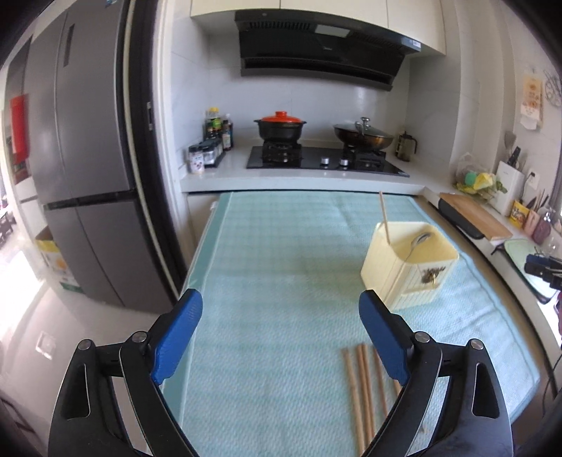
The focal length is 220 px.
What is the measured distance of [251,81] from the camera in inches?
39.81

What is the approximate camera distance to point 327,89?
1.051 meters

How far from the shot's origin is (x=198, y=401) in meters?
0.222

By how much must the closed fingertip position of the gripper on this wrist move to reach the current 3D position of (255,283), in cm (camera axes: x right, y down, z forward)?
(-4.7, 6.7, 29.4)

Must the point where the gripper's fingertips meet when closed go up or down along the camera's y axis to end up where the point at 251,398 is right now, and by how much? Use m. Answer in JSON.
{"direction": "down", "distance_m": 0.198}

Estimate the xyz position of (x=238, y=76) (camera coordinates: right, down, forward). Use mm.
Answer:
(-229, -884, 986)

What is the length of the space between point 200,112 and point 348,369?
44.83 inches

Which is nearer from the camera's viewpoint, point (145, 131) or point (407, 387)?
point (407, 387)

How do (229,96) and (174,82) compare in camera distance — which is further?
(229,96)

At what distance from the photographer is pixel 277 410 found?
0.223 meters

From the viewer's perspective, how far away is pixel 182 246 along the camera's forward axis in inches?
32.73

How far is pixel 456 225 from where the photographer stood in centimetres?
60.0

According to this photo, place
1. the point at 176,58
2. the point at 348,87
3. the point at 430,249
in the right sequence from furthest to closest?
the point at 348,87 → the point at 176,58 → the point at 430,249

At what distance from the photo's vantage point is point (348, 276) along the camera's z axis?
444 millimetres

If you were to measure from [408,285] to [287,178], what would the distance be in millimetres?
563

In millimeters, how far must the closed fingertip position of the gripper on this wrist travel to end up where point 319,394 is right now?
234

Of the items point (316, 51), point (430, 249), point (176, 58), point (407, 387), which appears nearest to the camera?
point (407, 387)

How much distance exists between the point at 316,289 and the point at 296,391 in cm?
20.9

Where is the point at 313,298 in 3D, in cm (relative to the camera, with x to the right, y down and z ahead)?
(6.6, 12.5, 39.7)

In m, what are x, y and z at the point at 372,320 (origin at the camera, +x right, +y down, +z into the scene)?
(0.045, 0.043, 0.092)

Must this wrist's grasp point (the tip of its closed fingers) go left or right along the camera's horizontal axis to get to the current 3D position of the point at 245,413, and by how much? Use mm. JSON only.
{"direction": "left", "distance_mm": 45}

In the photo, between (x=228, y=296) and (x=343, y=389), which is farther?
(x=228, y=296)

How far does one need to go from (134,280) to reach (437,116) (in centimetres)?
186.5

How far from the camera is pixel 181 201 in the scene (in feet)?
2.507

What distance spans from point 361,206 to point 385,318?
684 mm

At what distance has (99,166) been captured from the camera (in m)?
0.612

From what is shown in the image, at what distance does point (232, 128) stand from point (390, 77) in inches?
39.00
